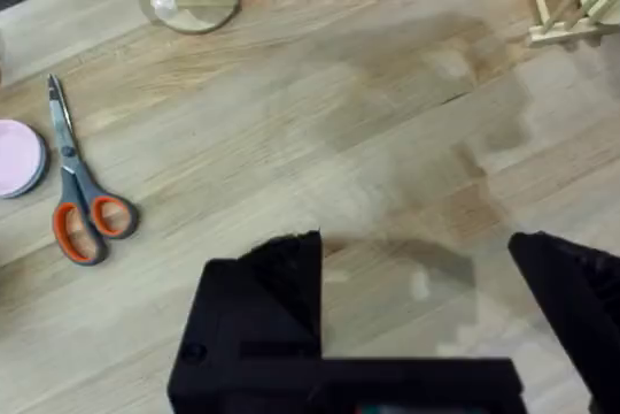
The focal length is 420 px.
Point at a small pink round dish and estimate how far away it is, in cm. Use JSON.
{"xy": [2, 158], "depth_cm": 43.0}
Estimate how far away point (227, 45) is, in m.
0.46
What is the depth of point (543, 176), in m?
0.43
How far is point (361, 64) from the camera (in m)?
0.45
